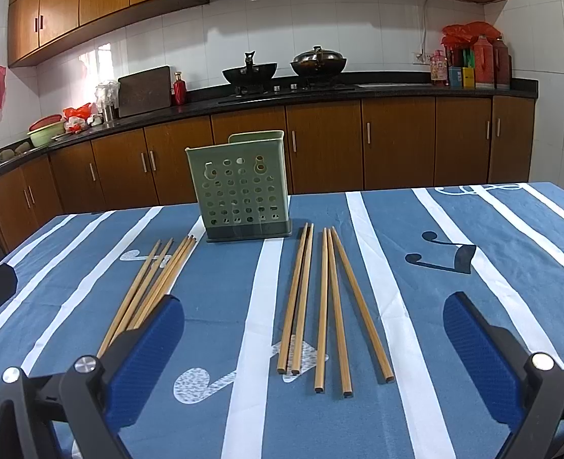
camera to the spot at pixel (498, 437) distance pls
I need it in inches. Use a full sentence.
The spot at pixel (498, 437) appears at a camera distance of 5.7 in.
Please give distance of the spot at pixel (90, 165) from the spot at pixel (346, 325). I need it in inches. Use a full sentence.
The Euclidean distance from the spot at pixel (90, 165) to the spot at pixel (346, 325) measures 72.2 in.
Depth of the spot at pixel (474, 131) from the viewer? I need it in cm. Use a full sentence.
The depth of the spot at pixel (474, 131) is 147.2 cm.
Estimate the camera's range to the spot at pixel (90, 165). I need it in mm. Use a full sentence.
From the viewpoint of this photo, the spot at pixel (90, 165) is 1583 mm away.
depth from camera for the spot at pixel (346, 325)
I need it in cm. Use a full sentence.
The spot at pixel (346, 325) is at a depth of 28.3 cm.
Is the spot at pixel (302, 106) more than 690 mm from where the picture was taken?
yes
